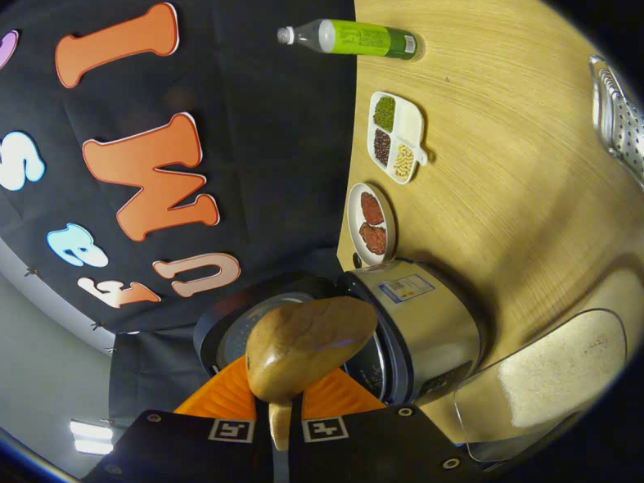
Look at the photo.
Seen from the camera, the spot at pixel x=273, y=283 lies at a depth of 342 millimeters.
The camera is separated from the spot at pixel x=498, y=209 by 265 millimeters.
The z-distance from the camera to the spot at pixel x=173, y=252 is 727 millimeters.
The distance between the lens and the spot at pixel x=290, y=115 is 527 millimeters.
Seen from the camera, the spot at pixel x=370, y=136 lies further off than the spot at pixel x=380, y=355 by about 225 millimeters.
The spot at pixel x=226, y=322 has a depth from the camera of 296 millimeters.
